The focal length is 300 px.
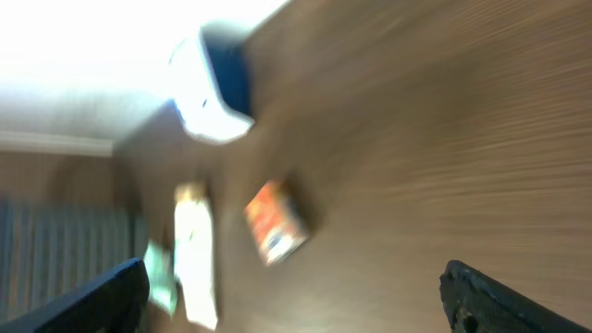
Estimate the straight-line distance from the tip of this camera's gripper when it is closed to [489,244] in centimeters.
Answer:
16.5

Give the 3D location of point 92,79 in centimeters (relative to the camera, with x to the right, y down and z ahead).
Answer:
(-37.8, -16.4, 56.2)

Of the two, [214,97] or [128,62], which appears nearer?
[214,97]

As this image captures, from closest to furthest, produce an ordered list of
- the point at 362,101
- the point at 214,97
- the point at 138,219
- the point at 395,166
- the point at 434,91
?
the point at 434,91
the point at 395,166
the point at 362,101
the point at 214,97
the point at 138,219

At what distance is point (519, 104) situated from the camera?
0.188 meters

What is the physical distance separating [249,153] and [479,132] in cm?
28.1

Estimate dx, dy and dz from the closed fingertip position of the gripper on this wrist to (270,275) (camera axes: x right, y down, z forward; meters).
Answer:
(-0.028, 0.098, 0.269)

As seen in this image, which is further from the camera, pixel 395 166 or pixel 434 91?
pixel 395 166

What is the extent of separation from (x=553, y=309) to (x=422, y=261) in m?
0.077

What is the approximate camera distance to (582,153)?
0.543ft

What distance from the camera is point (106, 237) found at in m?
0.656

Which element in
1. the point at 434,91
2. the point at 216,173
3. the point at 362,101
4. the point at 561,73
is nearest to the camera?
the point at 561,73

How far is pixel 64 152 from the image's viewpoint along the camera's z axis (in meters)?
0.876

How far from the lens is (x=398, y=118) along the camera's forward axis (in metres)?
0.250

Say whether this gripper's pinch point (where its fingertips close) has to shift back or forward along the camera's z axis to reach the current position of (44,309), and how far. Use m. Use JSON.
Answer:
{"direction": "back", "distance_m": 0.033}

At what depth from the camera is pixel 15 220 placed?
1.817ft

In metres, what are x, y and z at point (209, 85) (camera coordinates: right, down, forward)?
(-0.103, -0.098, 0.367)

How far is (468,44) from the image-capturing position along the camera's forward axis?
21.2 centimetres

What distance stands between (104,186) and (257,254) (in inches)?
29.81

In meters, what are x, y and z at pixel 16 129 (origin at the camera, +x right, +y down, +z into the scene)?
(-0.743, -0.098, 0.797)

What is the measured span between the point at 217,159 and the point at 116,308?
41.3 cm

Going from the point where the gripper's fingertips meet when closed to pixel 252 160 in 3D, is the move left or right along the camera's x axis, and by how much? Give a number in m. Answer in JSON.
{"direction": "left", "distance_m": 0.056}

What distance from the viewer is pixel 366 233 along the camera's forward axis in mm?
266

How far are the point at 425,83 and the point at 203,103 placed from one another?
26.5 centimetres

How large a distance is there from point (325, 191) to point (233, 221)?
0.601 feet

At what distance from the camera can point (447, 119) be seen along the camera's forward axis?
0.724 feet
